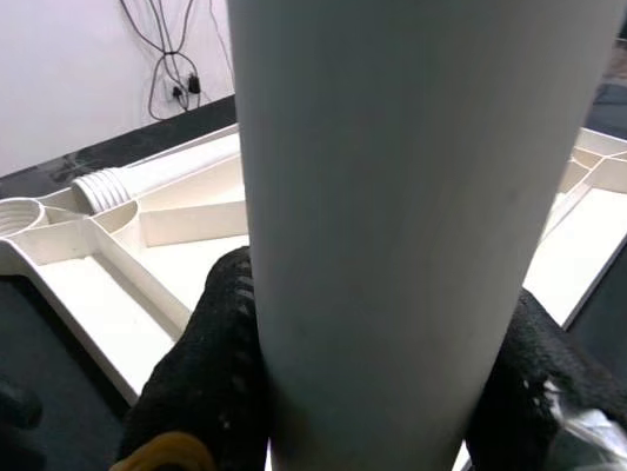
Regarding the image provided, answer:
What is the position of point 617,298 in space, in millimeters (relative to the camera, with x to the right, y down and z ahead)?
(222, 46, 344)

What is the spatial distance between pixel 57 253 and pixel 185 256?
0.296 ft

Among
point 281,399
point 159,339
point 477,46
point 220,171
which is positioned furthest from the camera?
point 220,171

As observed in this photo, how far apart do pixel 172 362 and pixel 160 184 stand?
0.347m

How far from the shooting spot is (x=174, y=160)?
406 mm

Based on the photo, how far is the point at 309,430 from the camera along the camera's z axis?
0.065m

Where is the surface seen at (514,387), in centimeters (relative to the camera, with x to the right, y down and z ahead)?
(2.6, 2.0, 6.1)

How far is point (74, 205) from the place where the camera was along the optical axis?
0.359 meters

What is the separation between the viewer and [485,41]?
44 mm

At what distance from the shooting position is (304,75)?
48 millimetres

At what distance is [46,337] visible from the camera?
0.307m

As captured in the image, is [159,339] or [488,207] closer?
[488,207]

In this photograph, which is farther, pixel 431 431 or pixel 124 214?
pixel 124 214

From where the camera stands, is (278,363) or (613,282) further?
(613,282)

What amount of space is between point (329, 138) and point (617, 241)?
1.285 feet

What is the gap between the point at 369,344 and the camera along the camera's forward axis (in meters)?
0.054

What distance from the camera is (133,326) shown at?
29.4 centimetres

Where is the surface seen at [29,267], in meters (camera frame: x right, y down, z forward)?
(-0.195, 0.022, 0.321)

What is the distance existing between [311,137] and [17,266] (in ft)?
1.185

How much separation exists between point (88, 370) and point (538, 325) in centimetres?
28.6

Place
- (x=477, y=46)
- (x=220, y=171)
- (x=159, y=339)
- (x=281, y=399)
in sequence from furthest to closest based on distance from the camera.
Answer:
(x=220, y=171) > (x=159, y=339) > (x=281, y=399) > (x=477, y=46)

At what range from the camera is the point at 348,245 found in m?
0.051

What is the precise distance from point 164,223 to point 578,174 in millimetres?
380
